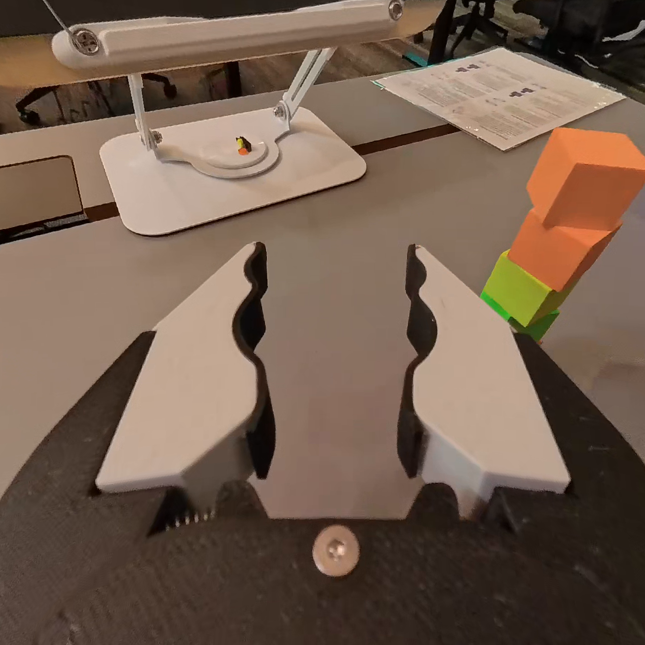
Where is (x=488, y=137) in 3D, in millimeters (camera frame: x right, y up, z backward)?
(191, 212, -412)

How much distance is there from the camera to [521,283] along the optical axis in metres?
0.160

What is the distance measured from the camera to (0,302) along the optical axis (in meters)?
0.267

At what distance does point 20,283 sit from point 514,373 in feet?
1.044

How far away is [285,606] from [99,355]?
236mm

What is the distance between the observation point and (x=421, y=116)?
0.445 m

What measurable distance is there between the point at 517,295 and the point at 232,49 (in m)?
0.211

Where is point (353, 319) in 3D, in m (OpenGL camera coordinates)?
(0.022, 0.004, -0.265)

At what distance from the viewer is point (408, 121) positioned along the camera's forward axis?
0.434 meters

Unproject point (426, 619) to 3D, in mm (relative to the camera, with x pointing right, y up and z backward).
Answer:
(12, -34, -47)

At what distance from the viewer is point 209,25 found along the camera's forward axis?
0.199 m

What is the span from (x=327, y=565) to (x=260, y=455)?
26mm

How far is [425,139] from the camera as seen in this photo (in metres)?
0.412

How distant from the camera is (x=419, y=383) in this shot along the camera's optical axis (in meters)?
0.080

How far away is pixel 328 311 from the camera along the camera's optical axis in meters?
0.268

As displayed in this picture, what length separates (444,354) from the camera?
0.086 meters
